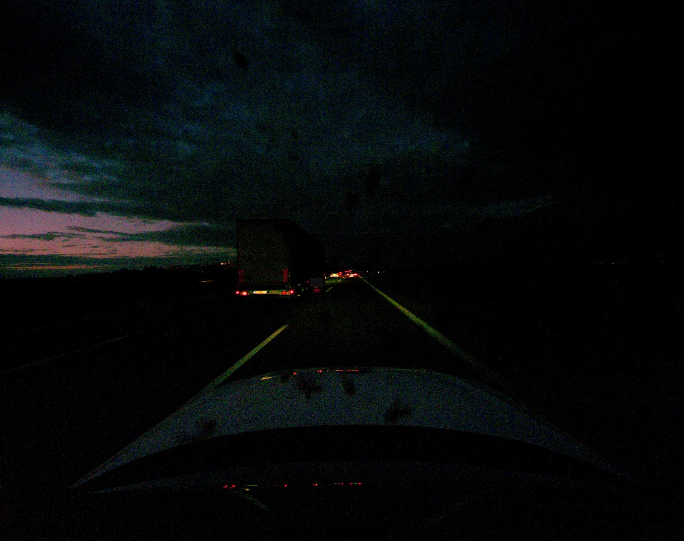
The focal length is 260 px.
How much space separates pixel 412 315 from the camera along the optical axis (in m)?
8.38

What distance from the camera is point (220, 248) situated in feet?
34.2

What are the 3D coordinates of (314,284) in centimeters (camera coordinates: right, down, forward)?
(-265, 128, 2120)

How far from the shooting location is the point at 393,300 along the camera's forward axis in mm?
12623

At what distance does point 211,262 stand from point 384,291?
1120cm

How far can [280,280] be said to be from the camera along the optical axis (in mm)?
10480

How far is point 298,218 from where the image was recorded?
1046 cm

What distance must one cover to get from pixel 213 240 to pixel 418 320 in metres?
8.46

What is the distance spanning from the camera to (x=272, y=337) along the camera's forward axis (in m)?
5.88

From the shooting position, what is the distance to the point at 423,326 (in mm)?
6849

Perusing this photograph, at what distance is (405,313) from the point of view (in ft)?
28.7

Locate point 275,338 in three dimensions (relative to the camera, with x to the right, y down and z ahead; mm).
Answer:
(-1655, 1584, 5914)

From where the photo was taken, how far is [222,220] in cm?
1052

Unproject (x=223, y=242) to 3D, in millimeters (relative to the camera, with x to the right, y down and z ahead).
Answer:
(-5078, -1055, 10506)

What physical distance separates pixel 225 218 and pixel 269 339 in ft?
22.0
